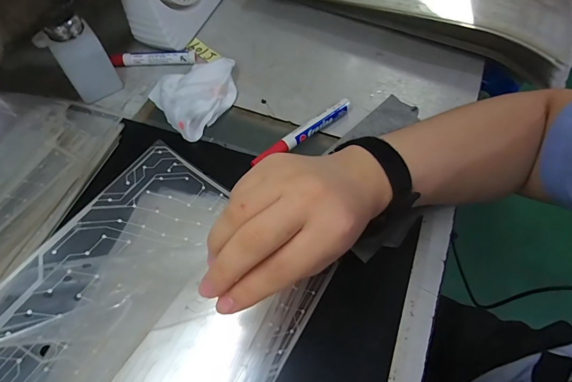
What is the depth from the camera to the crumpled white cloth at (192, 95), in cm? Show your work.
Edge pixels: (168, 123), (232, 59)
Real size parallel to the image plane ≈ 11.0 cm
Apparent size = √((232 - 168)² + (123 - 59)²) = 91 px
Focal length ≈ 350 px
Distance from the camera = focal length × real size / apparent size = 350 × 11.0 / 91 = 42.3 cm
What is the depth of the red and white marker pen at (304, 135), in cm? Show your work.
Edge pixels: (252, 166), (349, 103)
Real size parallel to the image plane ≈ 13.2 cm
Apparent size = √((349 - 252)² + (166 - 103)²) = 116 px
Distance from the camera = focal length × real size / apparent size = 350 × 13.2 / 116 = 39.8 cm
